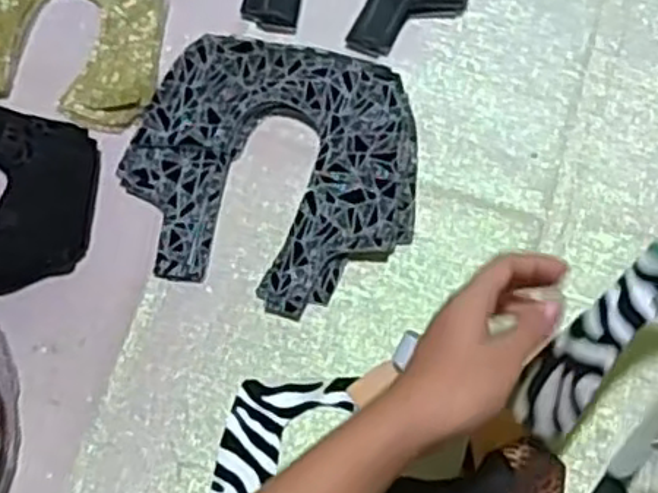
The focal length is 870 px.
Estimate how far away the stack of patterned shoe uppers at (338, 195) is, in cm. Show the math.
Endpoints: (117, 176), (417, 176)
Physical size ≈ 21.2 cm
Size in the image = 417 - 117 = 300 px
Distance = focal length · physical size / size in the image = 870 · 21.2 / 300 = 61.5 cm
